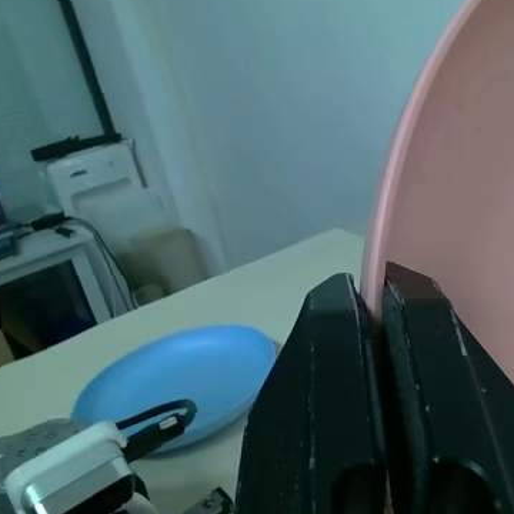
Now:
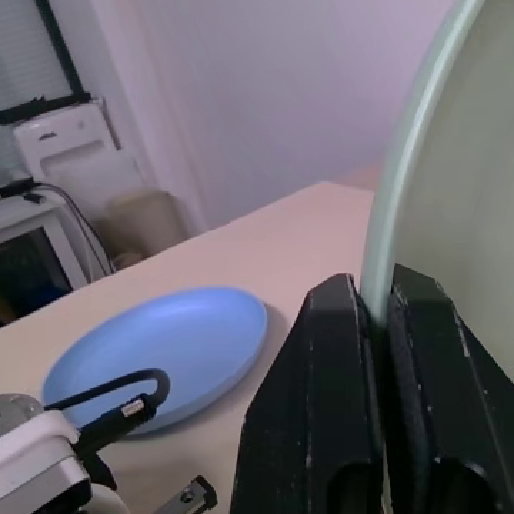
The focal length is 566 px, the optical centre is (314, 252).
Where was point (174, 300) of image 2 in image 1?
[192, 336]
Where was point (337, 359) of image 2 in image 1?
on the gripper
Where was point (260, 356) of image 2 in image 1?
hidden
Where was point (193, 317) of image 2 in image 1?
[208, 352]
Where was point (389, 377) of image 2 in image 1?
on the gripper
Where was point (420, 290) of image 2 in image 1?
on the gripper
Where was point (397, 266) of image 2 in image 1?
on the gripper
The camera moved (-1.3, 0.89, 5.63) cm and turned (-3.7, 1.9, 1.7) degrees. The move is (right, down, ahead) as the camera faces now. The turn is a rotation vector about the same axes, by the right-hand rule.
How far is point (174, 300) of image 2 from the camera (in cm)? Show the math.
Match in image 1: (192, 336)
Lens distortion: small
With the camera's turn undone = (192, 336) rotated by (3.7, -1.9, -1.7) degrees = (175, 303)
Parallax in y = 303 - 300 = 3 px, too small to triangulate
Estimated depth ≈ 55.4 cm
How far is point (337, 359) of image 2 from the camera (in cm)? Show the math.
Match in image 1: it moves with the camera, so can't triangulate
Estimated depth ≈ 6.9 cm
